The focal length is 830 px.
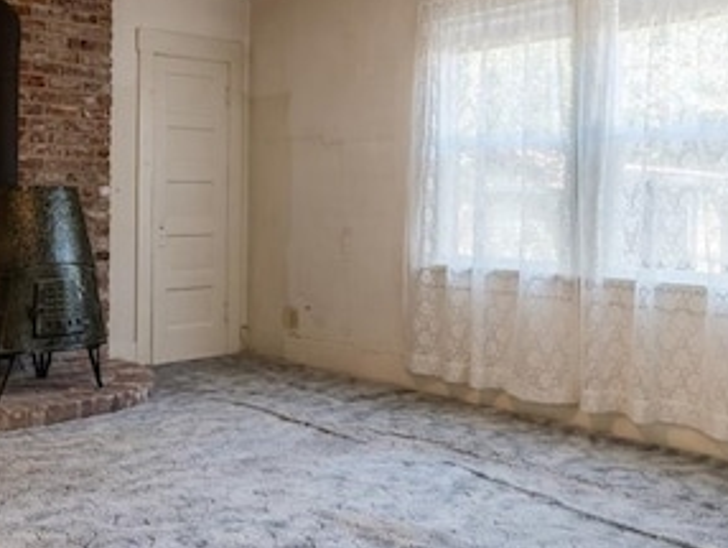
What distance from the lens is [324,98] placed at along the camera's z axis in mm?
5404

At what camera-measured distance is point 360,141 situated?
5227 mm

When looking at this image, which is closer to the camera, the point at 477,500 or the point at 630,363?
the point at 477,500

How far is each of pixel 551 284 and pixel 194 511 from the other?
7.30ft

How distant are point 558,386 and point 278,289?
83.4 inches

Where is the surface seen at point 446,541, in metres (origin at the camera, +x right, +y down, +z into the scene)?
(0.25, 0.86, 2.83)

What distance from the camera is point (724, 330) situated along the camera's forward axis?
12.5 feet

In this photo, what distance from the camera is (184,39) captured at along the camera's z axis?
17.9 feet

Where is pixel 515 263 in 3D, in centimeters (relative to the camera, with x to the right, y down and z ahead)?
(74, -6, 447)

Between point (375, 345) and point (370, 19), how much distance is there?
78.7 inches

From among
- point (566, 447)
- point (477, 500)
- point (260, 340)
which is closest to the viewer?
point (477, 500)

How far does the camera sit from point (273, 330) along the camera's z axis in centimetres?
582

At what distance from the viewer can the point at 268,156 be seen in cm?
581

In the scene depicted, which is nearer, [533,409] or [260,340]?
[533,409]

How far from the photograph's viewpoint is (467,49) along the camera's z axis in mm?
4600

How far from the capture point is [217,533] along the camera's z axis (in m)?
2.73

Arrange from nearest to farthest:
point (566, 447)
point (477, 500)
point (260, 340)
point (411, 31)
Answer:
point (477, 500) < point (566, 447) < point (411, 31) < point (260, 340)

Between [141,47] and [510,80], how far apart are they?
237 cm

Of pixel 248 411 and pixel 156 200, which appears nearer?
pixel 248 411

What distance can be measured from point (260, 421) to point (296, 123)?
227 cm

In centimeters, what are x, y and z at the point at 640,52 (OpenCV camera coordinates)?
(120, -100, 396)

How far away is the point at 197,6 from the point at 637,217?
127 inches

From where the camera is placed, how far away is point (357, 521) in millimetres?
2937
